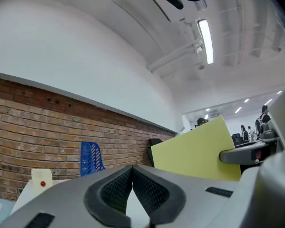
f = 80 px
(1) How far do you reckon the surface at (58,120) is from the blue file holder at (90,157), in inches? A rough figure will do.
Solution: Roughly 17 in in a straight line.
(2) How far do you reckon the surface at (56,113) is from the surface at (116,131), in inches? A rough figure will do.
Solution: Roughly 25 in in a straight line.
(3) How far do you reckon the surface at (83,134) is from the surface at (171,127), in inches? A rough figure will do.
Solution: Roughly 86 in in a straight line.
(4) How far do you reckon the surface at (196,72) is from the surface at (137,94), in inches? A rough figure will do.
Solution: Roughly 100 in in a straight line.
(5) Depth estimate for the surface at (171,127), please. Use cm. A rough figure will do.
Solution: Around 231 cm.
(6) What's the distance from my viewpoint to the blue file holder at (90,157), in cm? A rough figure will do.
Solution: Roughly 40 cm from the viewpoint.
